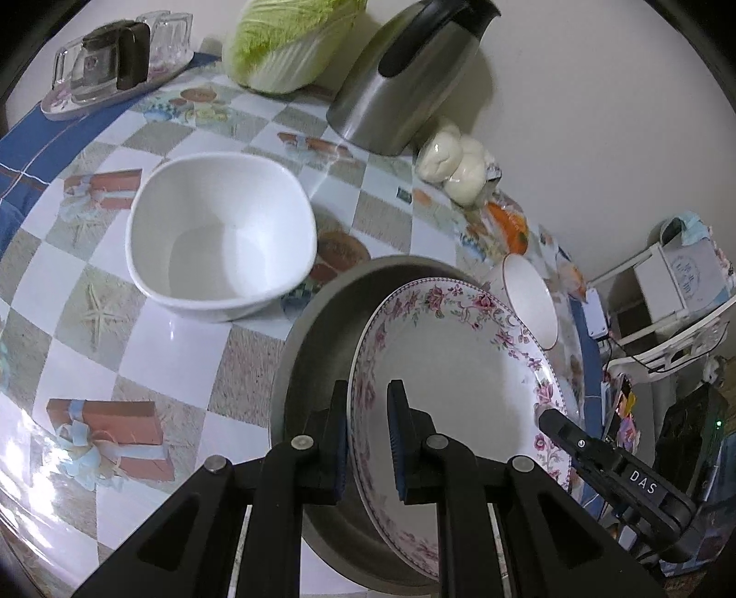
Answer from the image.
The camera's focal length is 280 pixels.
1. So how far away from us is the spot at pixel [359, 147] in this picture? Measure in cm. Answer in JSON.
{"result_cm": 32.0}
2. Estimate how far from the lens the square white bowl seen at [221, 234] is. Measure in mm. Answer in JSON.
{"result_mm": 189}
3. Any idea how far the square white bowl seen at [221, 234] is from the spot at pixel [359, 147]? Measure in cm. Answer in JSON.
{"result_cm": 22.8}
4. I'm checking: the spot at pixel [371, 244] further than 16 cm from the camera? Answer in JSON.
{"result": true}
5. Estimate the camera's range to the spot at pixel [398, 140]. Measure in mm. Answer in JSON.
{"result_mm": 324}
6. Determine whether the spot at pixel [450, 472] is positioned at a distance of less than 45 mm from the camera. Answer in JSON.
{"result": false}
